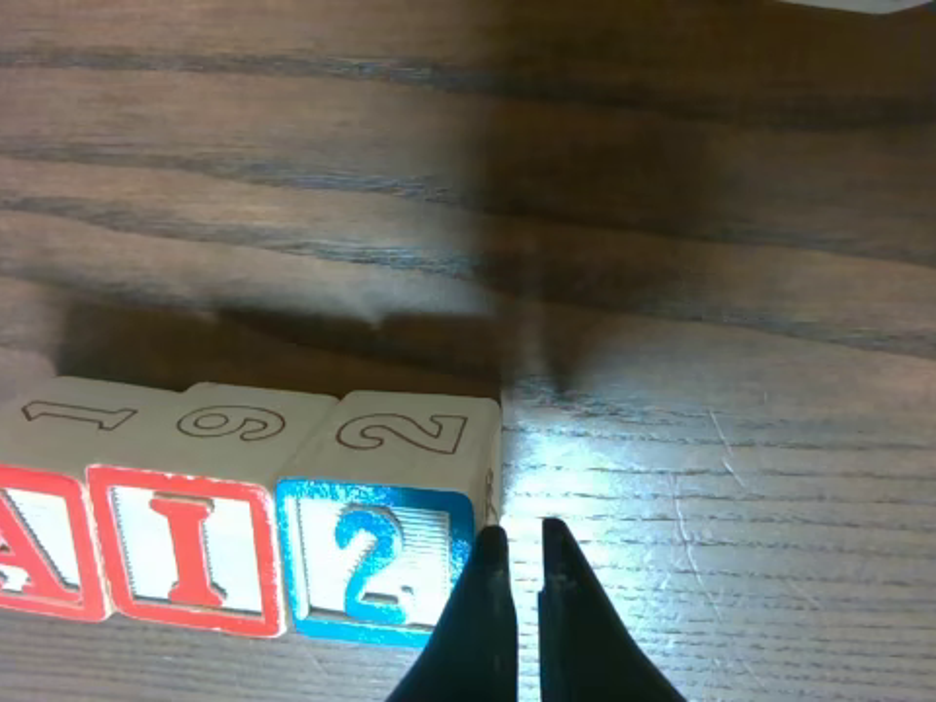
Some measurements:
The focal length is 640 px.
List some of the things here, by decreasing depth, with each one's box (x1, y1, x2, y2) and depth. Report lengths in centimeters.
1. wooden alphabet block: [88, 384, 337, 636]; 9.5 cm
2. wooden alphabet block: [277, 392, 501, 645]; 9.2 cm

